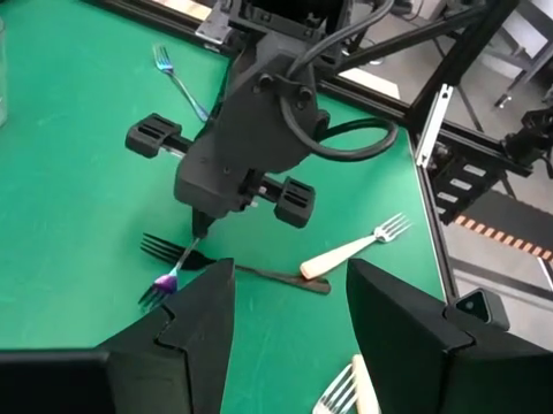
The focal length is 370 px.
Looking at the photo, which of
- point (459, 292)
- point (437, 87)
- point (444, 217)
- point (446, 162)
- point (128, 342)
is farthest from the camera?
point (444, 217)

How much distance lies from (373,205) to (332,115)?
0.212m

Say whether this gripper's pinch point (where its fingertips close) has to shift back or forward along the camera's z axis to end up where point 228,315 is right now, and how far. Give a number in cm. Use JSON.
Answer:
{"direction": "back", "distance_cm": 2.0}

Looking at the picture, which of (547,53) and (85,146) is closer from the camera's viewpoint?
(85,146)

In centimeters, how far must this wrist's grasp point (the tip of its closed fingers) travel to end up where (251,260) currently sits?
29.3

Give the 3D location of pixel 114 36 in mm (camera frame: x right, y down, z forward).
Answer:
(-261, -276, 587)

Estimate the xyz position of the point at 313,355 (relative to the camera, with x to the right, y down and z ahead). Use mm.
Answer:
(35, 141, 352)

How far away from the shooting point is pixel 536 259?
7.192 ft

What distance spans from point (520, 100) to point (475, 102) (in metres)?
0.832

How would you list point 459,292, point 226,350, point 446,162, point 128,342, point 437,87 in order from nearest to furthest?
1. point 128,342
2. point 226,350
3. point 459,292
4. point 437,87
5. point 446,162

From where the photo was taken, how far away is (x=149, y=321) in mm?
66

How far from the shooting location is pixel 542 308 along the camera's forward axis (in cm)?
190.7

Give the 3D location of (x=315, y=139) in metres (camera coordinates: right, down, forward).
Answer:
(0.025, -0.044, 0.248)

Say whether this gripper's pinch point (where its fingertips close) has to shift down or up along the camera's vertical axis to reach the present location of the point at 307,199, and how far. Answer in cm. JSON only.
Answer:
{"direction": "up", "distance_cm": 2.7}

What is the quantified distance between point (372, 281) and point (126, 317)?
28.0cm

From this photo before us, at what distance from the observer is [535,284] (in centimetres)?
202.6

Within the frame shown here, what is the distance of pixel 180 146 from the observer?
0.347 m

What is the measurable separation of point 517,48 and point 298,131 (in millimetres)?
4311

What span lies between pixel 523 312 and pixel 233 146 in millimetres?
2080

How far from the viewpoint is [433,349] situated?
0.064 m

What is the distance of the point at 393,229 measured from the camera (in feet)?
1.694

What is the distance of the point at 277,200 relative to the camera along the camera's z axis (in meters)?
0.363

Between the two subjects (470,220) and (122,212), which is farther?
(470,220)

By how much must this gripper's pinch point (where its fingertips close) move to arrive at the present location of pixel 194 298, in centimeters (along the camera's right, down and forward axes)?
(-2.2, -0.1, -3.2)

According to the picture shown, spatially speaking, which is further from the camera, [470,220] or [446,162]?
[470,220]

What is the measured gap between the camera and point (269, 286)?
1.263 feet

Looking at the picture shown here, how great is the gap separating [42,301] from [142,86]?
34.2 centimetres
